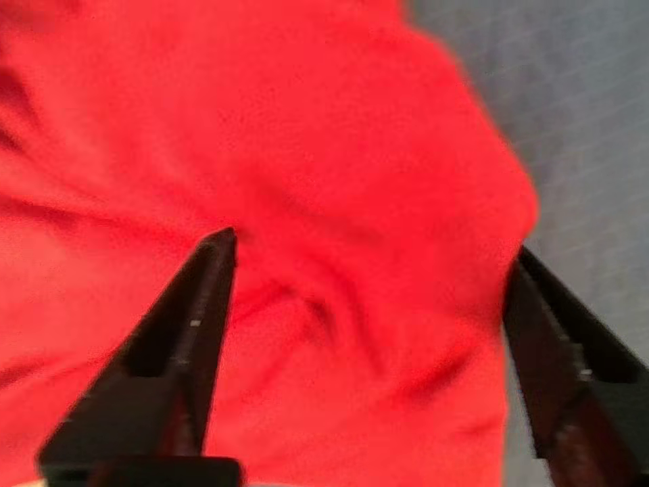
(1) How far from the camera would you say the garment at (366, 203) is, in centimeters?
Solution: 12.5 centimeters
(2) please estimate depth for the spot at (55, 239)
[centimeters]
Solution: 14.5 centimeters
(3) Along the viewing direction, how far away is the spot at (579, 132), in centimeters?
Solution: 13.2 centimeters
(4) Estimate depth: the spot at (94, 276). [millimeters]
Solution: 148 millimeters
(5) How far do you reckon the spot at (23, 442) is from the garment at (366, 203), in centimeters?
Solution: 16.6 centimeters
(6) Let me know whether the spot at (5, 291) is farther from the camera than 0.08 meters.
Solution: Yes
